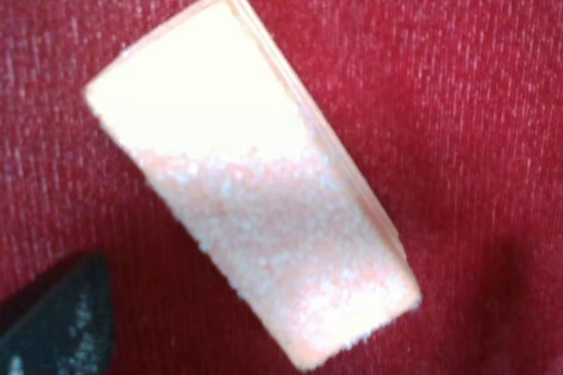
From the end effector fingertips to the block it is 4.8 centimetres.
